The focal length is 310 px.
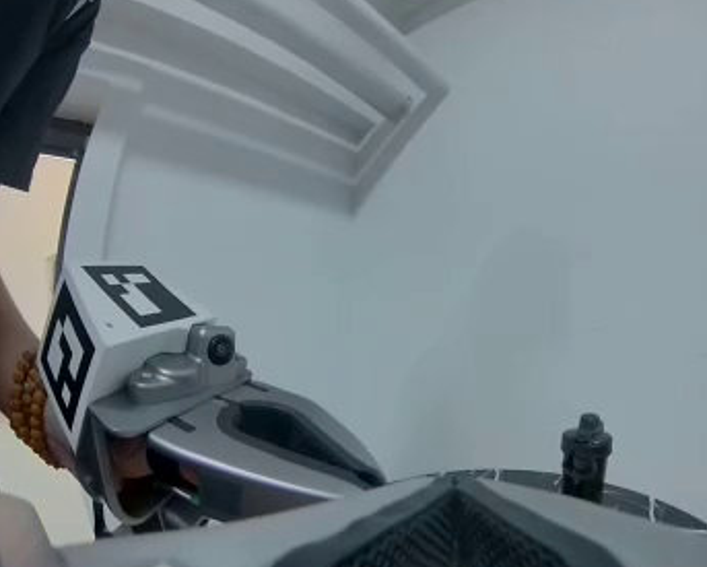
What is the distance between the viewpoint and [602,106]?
697mm

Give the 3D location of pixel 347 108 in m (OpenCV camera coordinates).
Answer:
(-0.054, -0.752, 1.310)

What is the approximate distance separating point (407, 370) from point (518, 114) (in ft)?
3.238

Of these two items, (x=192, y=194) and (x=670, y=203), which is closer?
(x=670, y=203)

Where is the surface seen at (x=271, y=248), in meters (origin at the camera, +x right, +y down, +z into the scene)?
(-0.307, -0.131, 1.203)

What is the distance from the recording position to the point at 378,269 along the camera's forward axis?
1.259m

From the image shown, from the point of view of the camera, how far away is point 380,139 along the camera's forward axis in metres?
1.358

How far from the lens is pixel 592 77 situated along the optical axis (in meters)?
0.724

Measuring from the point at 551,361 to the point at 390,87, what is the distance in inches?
47.09

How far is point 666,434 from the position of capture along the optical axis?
462mm

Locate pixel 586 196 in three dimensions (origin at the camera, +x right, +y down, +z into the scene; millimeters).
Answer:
(637, -272, 715)

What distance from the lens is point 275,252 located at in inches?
47.65

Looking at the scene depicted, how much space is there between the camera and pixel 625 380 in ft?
1.874

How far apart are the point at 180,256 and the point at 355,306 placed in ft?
2.218

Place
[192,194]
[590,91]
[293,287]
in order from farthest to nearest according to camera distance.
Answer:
1. [293,287]
2. [192,194]
3. [590,91]

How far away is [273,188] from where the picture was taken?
1231mm

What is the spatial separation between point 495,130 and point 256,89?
2.924 ft

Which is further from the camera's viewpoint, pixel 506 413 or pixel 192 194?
pixel 192 194

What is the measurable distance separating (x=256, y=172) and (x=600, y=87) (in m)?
1.209

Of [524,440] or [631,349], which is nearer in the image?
[631,349]

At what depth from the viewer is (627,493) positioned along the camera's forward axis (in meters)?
0.397

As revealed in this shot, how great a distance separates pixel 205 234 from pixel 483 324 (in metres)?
0.959

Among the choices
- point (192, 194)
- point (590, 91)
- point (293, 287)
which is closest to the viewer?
point (590, 91)
